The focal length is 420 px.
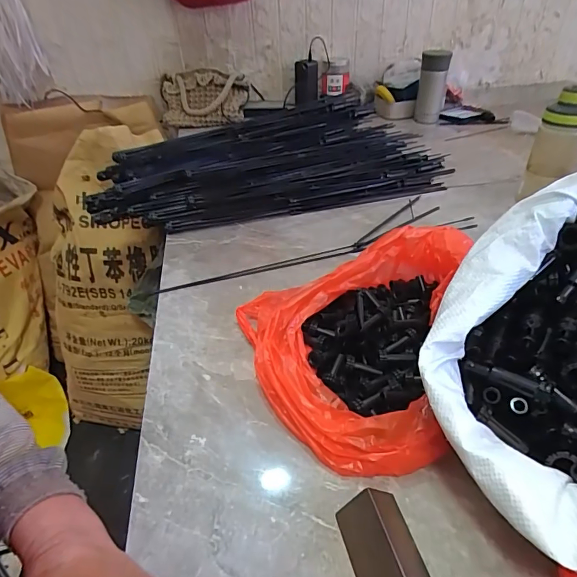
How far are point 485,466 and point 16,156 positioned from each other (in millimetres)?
1661

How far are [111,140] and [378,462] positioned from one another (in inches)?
37.45

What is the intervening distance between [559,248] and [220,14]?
141.7 cm

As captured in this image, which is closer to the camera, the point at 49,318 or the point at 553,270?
the point at 553,270

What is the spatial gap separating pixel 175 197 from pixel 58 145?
0.92 m

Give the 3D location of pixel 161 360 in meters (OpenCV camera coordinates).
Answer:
(-0.144, 0.081, 0.476)

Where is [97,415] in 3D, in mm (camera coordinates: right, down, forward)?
(-594, 394, 1306)

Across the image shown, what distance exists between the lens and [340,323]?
449 millimetres

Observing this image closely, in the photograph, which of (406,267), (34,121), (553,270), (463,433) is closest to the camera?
(463,433)

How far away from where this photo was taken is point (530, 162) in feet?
2.49

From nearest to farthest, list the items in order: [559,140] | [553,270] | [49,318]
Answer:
[553,270] < [559,140] < [49,318]

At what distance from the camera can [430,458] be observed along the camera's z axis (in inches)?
13.96

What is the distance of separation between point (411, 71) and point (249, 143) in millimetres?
732

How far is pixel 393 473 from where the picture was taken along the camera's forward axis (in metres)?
0.35

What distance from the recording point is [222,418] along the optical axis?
0.41 metres

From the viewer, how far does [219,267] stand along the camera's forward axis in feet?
2.04

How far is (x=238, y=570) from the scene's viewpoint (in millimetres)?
303

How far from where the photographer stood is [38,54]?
1.31m

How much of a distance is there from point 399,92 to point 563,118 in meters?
0.67

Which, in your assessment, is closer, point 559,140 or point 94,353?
point 559,140

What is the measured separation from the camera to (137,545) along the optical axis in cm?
31.8

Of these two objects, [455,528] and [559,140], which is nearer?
[455,528]

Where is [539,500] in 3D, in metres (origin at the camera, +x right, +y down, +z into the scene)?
(0.159, 0.135, 0.267)
